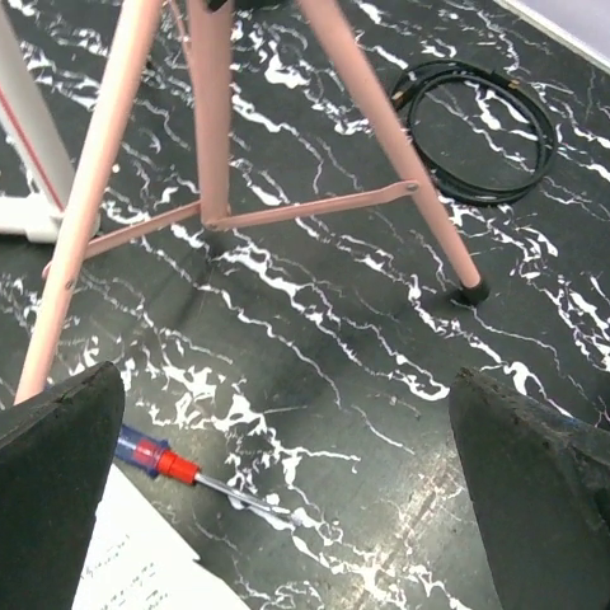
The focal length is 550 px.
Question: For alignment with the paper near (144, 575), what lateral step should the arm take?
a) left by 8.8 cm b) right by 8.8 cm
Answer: a

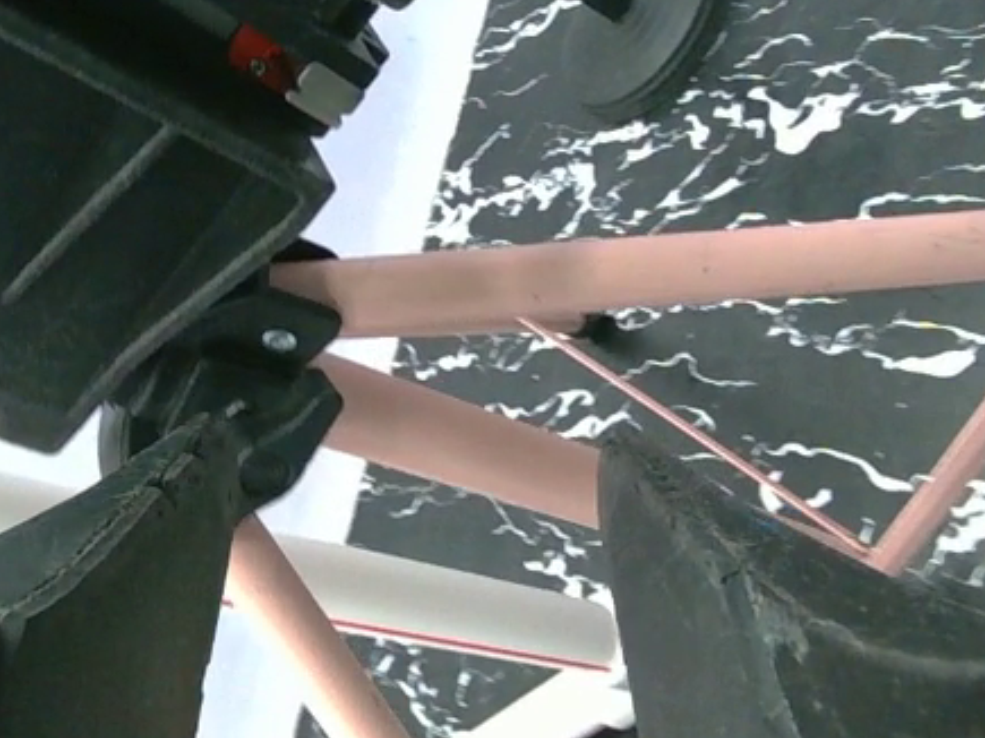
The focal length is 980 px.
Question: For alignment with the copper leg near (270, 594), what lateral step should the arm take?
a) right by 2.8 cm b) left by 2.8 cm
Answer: b

